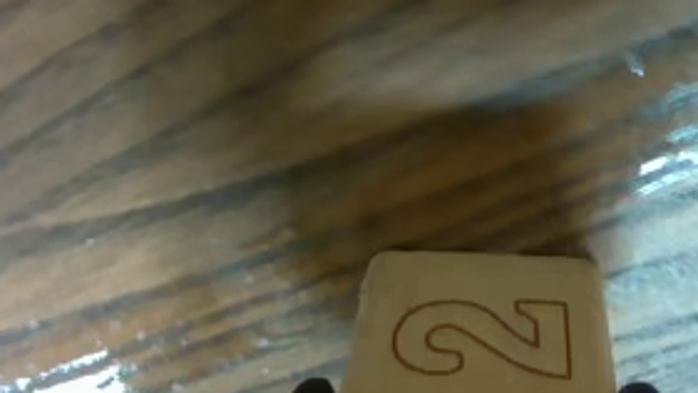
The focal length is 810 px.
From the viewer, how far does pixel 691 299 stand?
105mm

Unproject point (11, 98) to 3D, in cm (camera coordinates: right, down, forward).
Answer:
(-4.1, -1.3, 10.8)

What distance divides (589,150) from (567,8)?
0.062 ft

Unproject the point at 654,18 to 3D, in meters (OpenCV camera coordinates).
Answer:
(0.034, -0.020, 0.085)

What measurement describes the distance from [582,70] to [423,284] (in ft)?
0.109

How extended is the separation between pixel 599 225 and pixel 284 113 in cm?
4.2

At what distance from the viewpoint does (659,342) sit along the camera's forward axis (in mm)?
111

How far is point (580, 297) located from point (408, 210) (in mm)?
25

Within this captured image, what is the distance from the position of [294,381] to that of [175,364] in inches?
0.71

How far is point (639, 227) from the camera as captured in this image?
0.101m

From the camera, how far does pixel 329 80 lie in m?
0.098

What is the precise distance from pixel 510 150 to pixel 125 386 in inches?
2.89

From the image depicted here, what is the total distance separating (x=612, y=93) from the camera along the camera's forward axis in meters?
0.091

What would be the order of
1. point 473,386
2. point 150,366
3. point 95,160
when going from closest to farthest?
1. point 473,386
2. point 95,160
3. point 150,366

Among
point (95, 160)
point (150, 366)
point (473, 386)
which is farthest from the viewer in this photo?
point (150, 366)

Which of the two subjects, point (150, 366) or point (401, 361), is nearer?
point (401, 361)

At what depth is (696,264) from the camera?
10.2cm

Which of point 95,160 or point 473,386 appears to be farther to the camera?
point 95,160

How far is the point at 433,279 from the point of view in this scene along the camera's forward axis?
0.338 feet

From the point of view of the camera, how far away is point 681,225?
9.9 cm

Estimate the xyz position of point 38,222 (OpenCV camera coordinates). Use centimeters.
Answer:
(-4.1, 0.3, 11.9)

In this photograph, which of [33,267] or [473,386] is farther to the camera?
[33,267]

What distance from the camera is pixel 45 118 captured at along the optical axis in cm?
10.9
